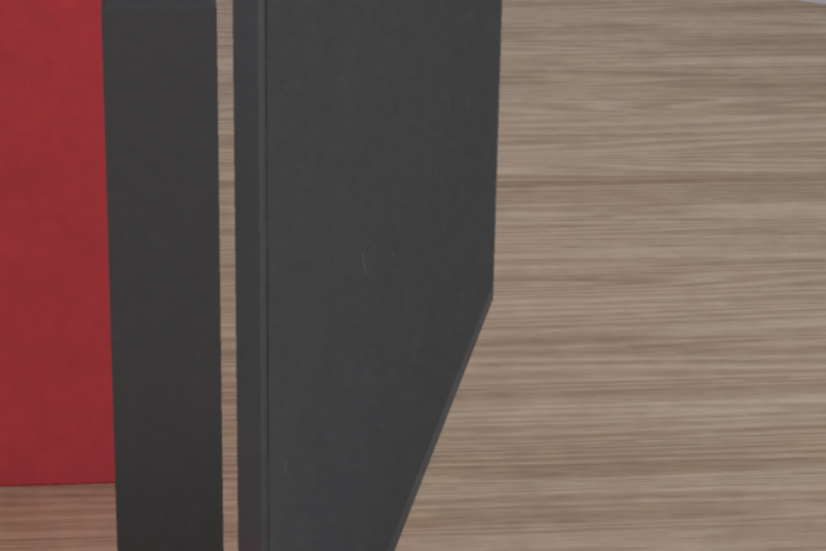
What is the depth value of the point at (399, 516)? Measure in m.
roughly 1.14m
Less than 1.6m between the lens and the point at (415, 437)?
yes
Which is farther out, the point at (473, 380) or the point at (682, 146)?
the point at (682, 146)
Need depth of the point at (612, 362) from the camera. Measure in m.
roughly 3.15m
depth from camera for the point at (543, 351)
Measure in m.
roughly 3.17m
